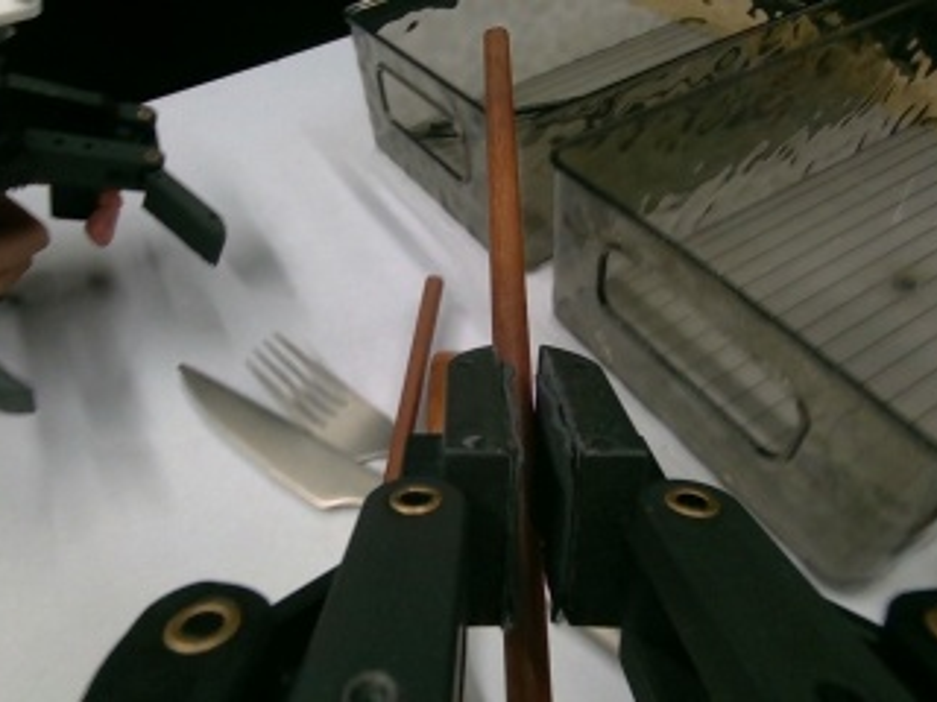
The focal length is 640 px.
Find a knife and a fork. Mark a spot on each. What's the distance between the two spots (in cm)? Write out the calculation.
Knife: at (308, 466), depth ≈ 23.2 cm
Fork: at (332, 410), depth ≈ 25.1 cm
Difference in the image plane ≈ 1.9 cm
Depth difference = 25.1 − 23.2 = 1.9 cm
Straight-line distance = √(difference in the image plane² + depth difference²) = √(1.9² + 1.9²) = 2.7 cm
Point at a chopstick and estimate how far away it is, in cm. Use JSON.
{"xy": [428, 299], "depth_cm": 26.5}
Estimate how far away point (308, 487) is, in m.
0.227
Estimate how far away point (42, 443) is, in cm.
25.9
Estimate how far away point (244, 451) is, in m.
0.244
